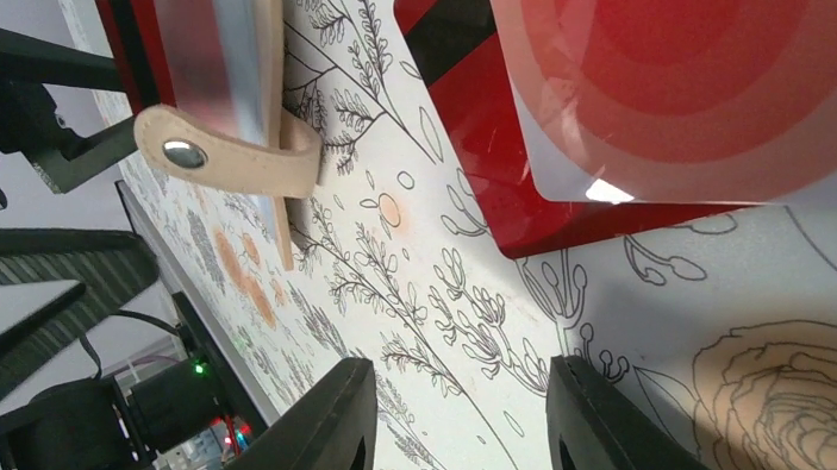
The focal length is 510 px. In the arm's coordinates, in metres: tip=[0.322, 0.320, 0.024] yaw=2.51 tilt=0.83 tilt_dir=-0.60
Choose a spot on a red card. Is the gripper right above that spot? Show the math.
Red card: pixel (487, 139)
Going straight down, the gripper lands at: (523, 345)
Offset right in the image ~ -0.008 m
Offset up in the image ~ 0.042 m
Image right, in the arm's axes = (cos(yaw), sin(yaw)) = (cos(2.51), sin(2.51)) = (-0.807, 0.590)
Image up, in the arm's axes = (-sin(yaw), cos(yaw)) = (-0.590, -0.807)
Move = offset right * image right + offset up * image up = -0.008 * (-0.807, 0.590) + 0.042 * (-0.590, -0.807) = (-0.018, -0.039) m
New position = tip + move = (0.322, 0.320) + (-0.018, -0.039) = (0.304, 0.281) m
Distance to move = sqrt((-0.018)**2 + (-0.039)**2) = 0.043 m
Lined up (within 0.02 m)? 0.043 >= 0.02, so no
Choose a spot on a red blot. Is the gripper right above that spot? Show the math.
Red blot: pixel (713, 44)
Going straight down, the gripper lands at: (523, 345)
Offset right in the image ~ 0.027 m
Offset up in the image ~ 0.063 m
Image right, in the arm's axes = (cos(yaw), sin(yaw)) = (cos(2.51), sin(2.51)) = (-0.807, 0.590)
Image up, in the arm's axes = (-sin(yaw), cos(yaw)) = (-0.590, -0.807)
Move = offset right * image right + offset up * image up = 0.027 * (-0.807, 0.590) + 0.063 * (-0.590, -0.807) = (-0.059, -0.035) m
New position = tip + move = (0.322, 0.320) + (-0.059, -0.035) = (0.263, 0.285) m
Distance to move = sqrt((-0.059)**2 + (-0.035)**2) = 0.069 m
Lined up (within 0.02 m)? 0.069 >= 0.02, so no
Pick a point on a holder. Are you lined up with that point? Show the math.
Holder: pixel (263, 44)
Going straight down, the gripper lands at: (523, 345)
Offset right in the image ~ -0.081 m
Offset up in the image ~ 0.053 m
Image right, in the arm's axes = (cos(yaw), sin(yaw)) = (cos(2.51), sin(2.51)) = (-0.807, 0.590)
Image up, in the arm's axes = (-sin(yaw), cos(yaw)) = (-0.590, -0.807)
Move = offset right * image right + offset up * image up = -0.081 * (-0.807, 0.590) + 0.053 * (-0.590, -0.807) = (0.034, -0.091) m
New position = tip + move = (0.322, 0.320) + (0.034, -0.091) = (0.356, 0.229) m
Distance to move = sqrt(0.034**2 + (-0.091)**2) = 0.097 m
Lined up (within 0.02 m)? 0.097 >= 0.02, so no
